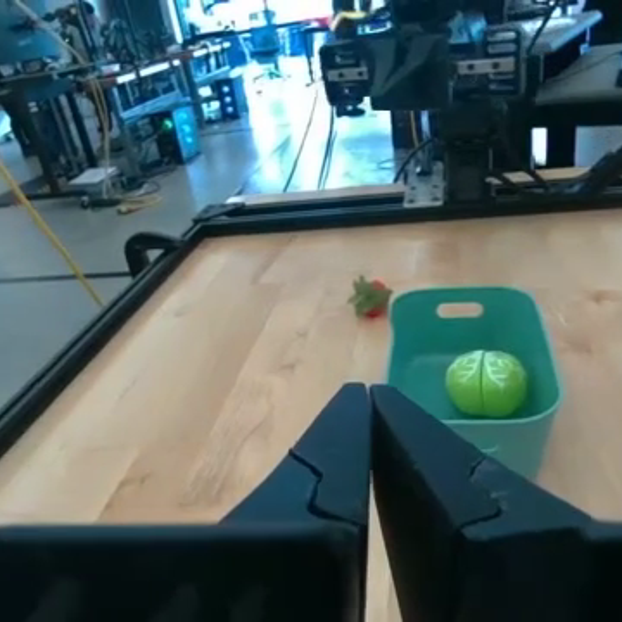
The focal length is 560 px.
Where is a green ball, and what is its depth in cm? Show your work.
Pixel: (484, 377)
Endpoints: (446, 384), (526, 384)
Apparent span = 526 − 446 = 80 px
True span ≈ 5.0 cm
Distance = focal length × true span / apparent span = 560 × 5.0 / 80 = 35.0 cm
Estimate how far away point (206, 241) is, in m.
0.769
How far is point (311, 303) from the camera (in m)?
0.566
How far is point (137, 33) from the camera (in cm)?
435.3
